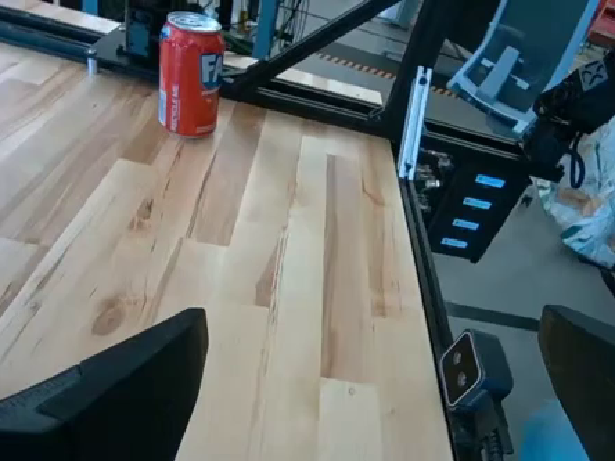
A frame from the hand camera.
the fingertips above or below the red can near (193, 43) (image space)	Below
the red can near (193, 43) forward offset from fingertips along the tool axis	0.41 m
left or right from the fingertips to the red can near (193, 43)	Left
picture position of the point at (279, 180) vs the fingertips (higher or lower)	Higher
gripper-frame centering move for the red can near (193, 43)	Left: 0.16 m and up: 0.10 m
